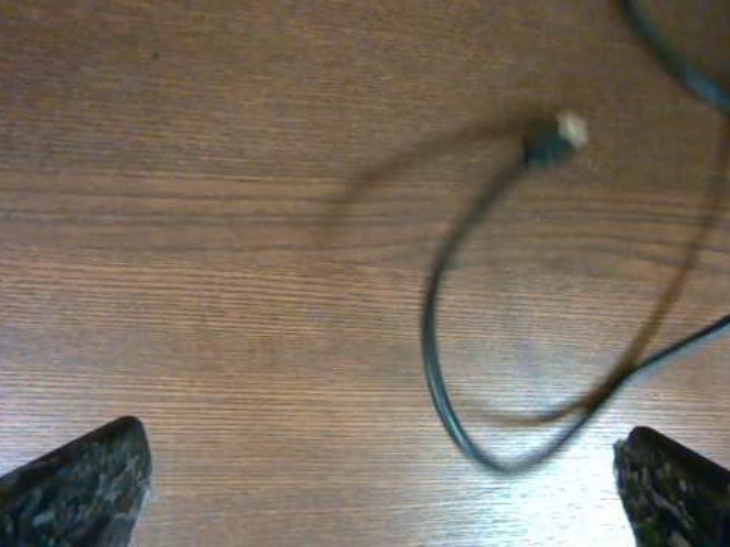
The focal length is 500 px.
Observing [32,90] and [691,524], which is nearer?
[691,524]

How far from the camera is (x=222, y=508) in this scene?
215 millimetres

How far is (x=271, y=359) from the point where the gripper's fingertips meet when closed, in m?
0.126

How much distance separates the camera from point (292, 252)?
21.1 cm

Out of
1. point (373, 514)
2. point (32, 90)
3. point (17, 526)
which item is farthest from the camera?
point (373, 514)

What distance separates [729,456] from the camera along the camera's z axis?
24.3 cm

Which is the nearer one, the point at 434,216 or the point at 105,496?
the point at 105,496

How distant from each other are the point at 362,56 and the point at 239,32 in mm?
51

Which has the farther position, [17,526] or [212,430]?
[212,430]

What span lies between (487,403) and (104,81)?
0.690 ft

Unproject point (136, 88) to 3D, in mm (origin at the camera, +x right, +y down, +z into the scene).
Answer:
(-90, -73, 200)

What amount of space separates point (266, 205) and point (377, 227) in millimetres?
47

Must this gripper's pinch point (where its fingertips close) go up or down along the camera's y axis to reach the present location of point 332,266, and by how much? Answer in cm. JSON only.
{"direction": "up", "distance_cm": 3.7}

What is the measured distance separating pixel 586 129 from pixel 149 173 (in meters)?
0.191

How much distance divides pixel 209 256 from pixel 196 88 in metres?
0.067

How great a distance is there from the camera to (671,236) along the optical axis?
0.231 meters

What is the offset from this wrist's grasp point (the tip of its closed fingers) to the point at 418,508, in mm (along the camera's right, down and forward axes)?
(20, 74, 130)

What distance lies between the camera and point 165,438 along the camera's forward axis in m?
0.210

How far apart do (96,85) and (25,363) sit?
0.371 ft

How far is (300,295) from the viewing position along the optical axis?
21.2 centimetres

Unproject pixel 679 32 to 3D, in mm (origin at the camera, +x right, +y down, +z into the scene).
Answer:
(150, -115, 225)

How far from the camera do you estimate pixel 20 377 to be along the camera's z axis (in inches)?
7.95

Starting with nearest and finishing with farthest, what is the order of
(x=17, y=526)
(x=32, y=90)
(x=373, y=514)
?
(x=17, y=526) < (x=32, y=90) < (x=373, y=514)

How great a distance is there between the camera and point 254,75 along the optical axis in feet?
0.671

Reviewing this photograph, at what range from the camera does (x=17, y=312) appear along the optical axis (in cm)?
20.0

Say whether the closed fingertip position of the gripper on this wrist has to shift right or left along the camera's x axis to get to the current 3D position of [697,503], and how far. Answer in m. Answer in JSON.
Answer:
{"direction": "right", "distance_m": 0.046}

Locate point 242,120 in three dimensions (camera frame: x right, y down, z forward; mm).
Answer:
(-50, -63, 205)
